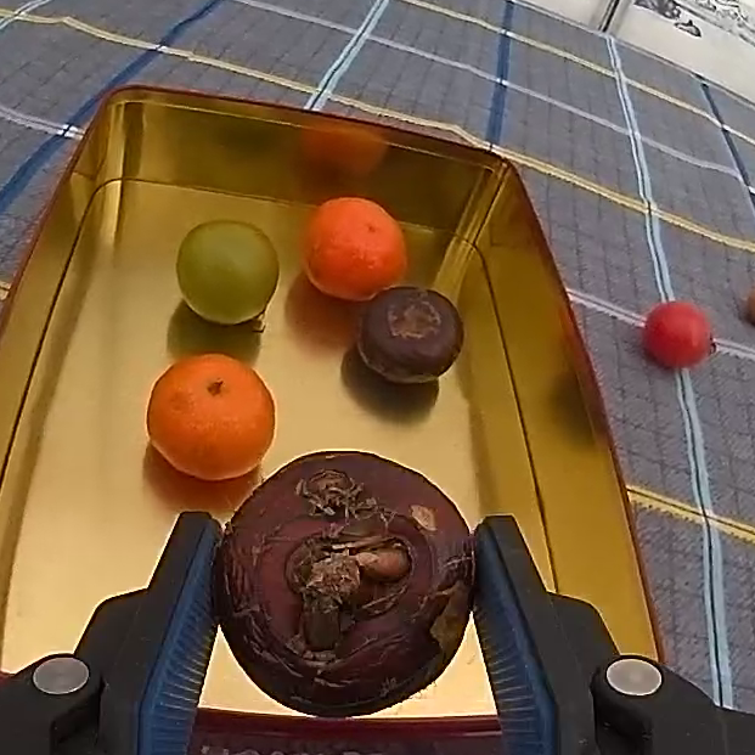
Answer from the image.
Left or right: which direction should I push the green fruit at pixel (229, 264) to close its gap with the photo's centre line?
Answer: right
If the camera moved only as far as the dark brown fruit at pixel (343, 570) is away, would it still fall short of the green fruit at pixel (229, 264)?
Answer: yes
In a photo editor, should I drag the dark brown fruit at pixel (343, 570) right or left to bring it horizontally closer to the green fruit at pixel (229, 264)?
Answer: left
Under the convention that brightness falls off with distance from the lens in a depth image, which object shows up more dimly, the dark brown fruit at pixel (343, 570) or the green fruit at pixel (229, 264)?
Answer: the green fruit
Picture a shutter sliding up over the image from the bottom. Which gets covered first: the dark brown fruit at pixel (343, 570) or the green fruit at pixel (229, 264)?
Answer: the dark brown fruit
